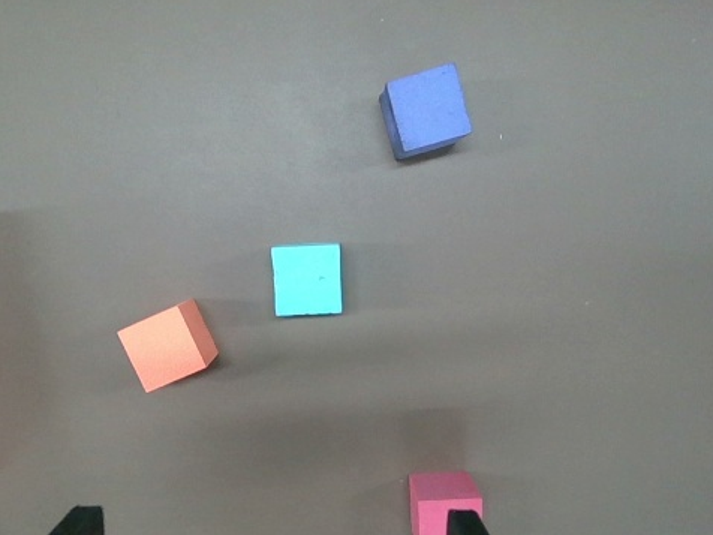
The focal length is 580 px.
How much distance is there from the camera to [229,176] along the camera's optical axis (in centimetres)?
54.3

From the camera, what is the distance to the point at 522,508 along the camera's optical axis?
58.5 cm

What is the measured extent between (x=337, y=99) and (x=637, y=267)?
32.6cm

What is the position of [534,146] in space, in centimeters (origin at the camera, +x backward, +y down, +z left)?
(-55.8, -11.2, -16.4)

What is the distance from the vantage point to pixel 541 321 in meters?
0.572

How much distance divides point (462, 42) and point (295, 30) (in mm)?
152

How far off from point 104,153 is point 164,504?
351 mm

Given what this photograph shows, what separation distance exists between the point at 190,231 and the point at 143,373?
0.463 ft

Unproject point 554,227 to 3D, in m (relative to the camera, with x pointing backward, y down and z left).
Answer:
(-0.565, -0.037, -0.186)

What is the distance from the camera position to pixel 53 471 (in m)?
0.553

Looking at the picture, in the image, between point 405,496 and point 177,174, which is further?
point 405,496

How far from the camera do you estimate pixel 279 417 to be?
22.17 inches

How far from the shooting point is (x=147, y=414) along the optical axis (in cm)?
55.5

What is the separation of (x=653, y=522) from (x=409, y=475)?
0.255 meters

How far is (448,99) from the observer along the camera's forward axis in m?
0.490

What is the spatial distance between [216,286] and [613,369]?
15.55 inches

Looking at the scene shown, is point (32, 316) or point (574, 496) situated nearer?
point (32, 316)

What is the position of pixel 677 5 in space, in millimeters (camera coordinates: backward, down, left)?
(-557, -235, -288)

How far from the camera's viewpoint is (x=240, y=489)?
1.857 ft

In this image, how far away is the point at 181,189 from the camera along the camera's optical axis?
0.541 metres
